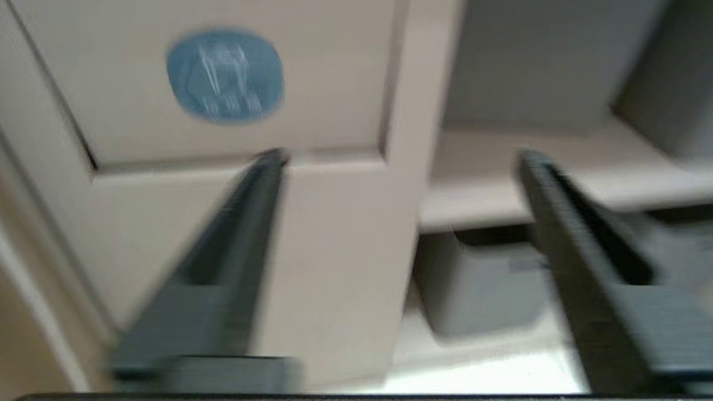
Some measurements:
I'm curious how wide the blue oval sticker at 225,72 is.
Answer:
9.9 cm
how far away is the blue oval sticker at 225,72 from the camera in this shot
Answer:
37.6 cm
